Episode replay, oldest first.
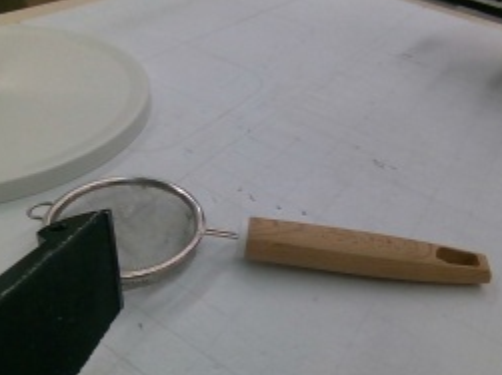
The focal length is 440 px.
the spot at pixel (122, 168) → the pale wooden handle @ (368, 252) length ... 0.146 m
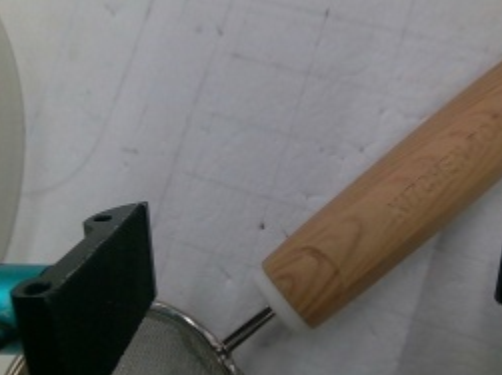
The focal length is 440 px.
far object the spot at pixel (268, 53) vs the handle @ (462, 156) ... The spot at pixel (268, 53)
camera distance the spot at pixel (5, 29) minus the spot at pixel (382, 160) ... 0.045 m
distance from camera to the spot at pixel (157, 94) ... 0.137 m
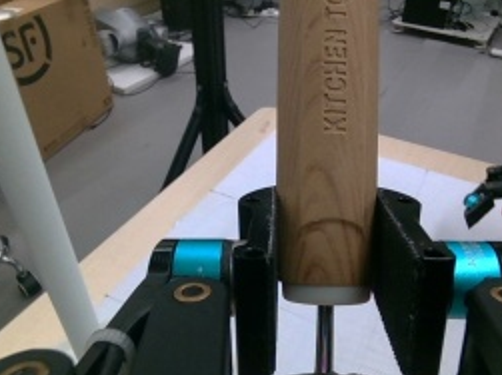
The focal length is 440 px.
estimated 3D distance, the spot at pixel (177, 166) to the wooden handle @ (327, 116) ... 1.482 m
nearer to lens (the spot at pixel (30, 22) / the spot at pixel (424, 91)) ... The spot at pixel (30, 22)
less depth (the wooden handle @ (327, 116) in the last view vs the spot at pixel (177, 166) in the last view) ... The wooden handle @ (327, 116) in the last view
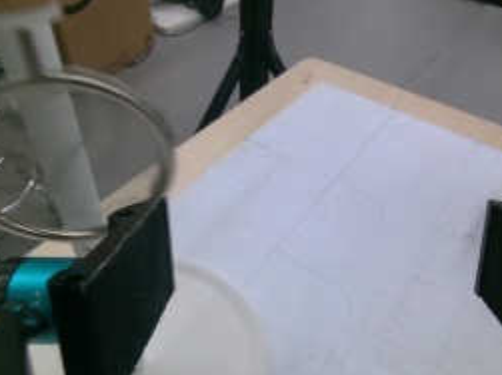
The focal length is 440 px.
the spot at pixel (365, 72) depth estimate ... 2.076 m
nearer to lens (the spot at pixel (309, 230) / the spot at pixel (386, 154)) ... The spot at pixel (309, 230)
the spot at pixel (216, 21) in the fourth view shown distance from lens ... 2.480 m
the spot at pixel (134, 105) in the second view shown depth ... 0.138 m
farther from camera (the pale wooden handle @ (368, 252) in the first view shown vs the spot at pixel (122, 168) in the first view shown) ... The spot at pixel (122, 168) in the first view shown
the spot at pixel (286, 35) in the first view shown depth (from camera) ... 0.441 m
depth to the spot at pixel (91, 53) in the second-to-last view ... 2.001 m
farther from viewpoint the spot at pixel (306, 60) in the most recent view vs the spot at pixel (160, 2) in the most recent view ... The spot at pixel (160, 2) in the most recent view
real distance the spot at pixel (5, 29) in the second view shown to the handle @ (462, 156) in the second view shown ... 0.149 m
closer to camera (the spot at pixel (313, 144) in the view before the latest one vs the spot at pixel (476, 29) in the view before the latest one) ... The spot at pixel (313, 144) in the view before the latest one
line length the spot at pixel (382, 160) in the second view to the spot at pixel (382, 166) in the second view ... 0.003 m
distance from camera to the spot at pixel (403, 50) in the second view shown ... 0.126 m
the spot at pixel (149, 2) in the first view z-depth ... 0.475 m
